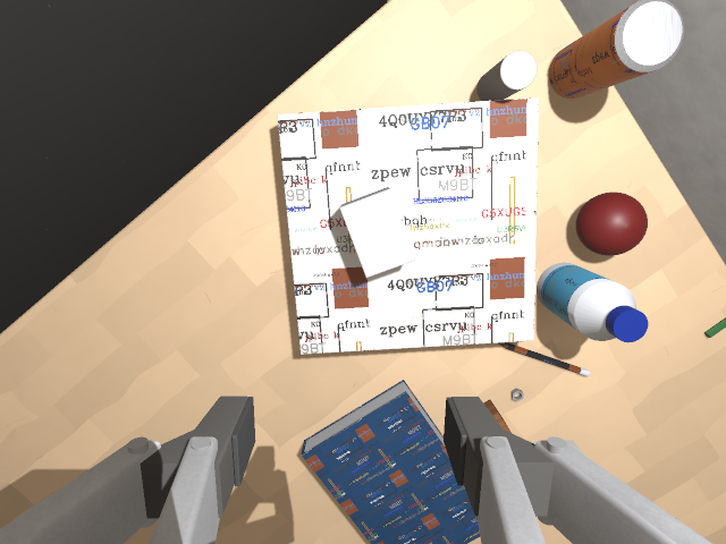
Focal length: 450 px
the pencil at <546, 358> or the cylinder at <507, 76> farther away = The pencil
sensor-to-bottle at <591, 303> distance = 41.6 centimeters
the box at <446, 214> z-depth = 45.6 centimeters
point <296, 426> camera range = 56.0 centimeters
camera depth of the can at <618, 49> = 34.6 centimeters
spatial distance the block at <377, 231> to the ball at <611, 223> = 23.7 centimeters
